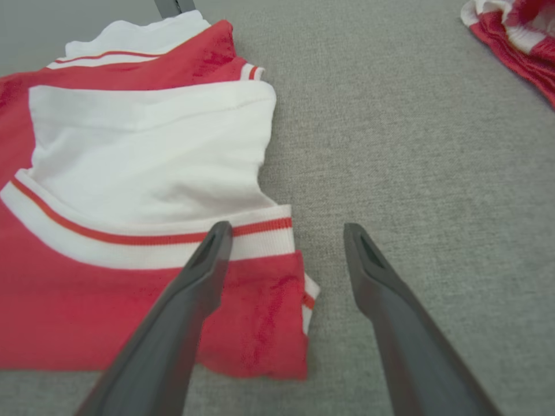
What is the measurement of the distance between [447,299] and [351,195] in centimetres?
5.3

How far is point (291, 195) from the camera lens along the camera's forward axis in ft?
0.425

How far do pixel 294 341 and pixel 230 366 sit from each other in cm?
2.4

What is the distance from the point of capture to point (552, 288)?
0.310ft

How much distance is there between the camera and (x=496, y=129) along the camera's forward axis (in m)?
0.133

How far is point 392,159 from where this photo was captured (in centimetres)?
13.2

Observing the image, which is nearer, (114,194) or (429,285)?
(429,285)

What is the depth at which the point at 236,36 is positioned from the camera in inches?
8.91

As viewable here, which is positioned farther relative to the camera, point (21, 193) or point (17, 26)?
point (17, 26)

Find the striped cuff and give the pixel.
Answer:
(259, 242)

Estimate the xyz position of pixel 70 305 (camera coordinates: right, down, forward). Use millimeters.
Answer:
(-85, 40, 115)

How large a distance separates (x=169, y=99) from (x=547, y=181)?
0.191 meters

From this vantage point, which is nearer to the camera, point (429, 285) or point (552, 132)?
point (429, 285)

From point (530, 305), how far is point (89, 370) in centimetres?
15.9

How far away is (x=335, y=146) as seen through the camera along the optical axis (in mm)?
141

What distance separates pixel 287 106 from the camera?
16.4 cm

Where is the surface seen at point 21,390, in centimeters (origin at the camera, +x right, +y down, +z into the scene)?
(-10.0, 7.1, 10.5)

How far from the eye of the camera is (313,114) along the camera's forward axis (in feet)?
0.514
